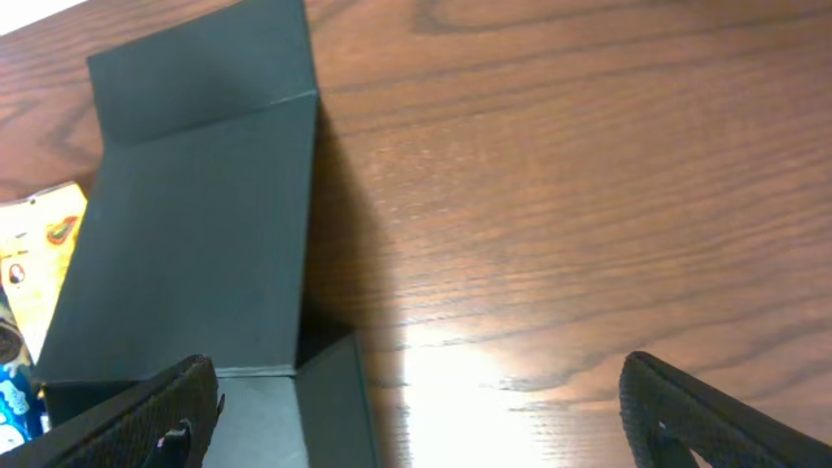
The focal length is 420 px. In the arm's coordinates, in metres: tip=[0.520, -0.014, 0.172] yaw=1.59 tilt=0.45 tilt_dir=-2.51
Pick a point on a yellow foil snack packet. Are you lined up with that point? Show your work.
Yellow foil snack packet: pixel (39, 219)
Going straight down, the gripper lands at: (491, 270)
Error right in the picture ≈ -0.366 m
Error up in the picture ≈ 0.029 m
Picture right, in the arm's axes = (cos(yaw), sin(yaw)) = (cos(1.59), sin(1.59)) = (-0.019, 1.000)
Picture up, in the arm's axes = (-sin(yaw), cos(yaw)) = (-1.000, -0.019)
Move = error right × picture right + error up × picture up = -0.366 × (-0.019, 1.000) + 0.029 × (-1.000, -0.019) = (-0.022, -0.367) m
New position = tip + move = (0.520, -0.014) + (-0.022, -0.367) = (0.498, -0.381) m
Distance to move = √((-0.022)² + (-0.367)²) = 0.368 m
Lined up (within 0.02 m)? 0.368 ≥ 0.02, so no
